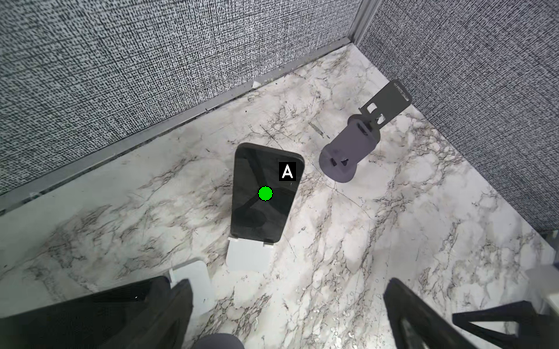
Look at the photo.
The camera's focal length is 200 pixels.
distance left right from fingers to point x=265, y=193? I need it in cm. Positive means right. -2.2
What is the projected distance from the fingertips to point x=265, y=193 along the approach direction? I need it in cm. 13.2
